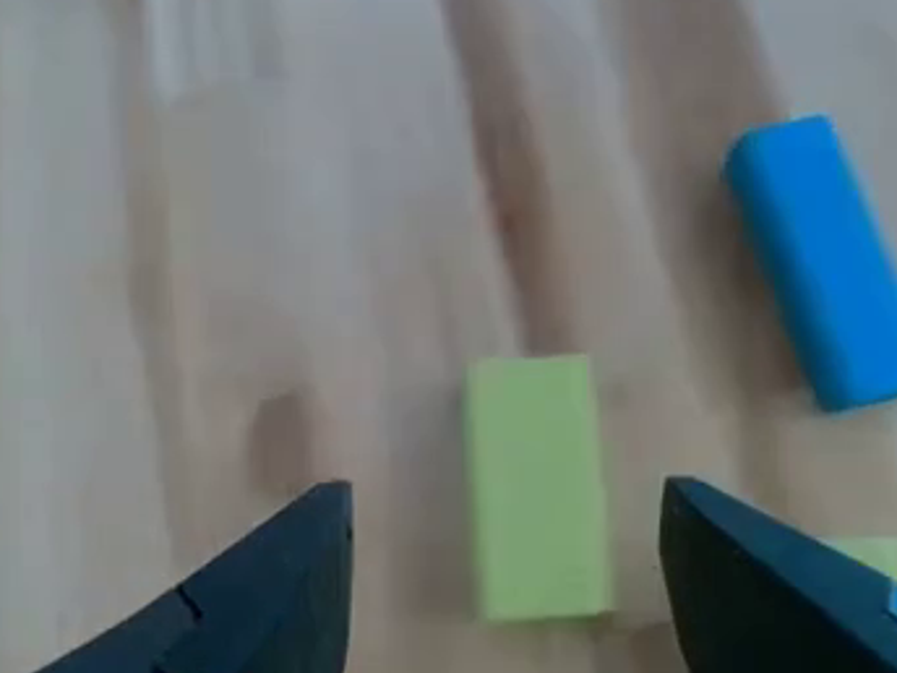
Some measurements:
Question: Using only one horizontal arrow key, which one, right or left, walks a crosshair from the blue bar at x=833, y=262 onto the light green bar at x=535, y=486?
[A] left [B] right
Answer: A

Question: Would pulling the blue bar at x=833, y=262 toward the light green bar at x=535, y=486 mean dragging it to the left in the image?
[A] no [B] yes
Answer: B

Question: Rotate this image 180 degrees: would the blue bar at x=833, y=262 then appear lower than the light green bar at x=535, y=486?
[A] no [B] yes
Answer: B

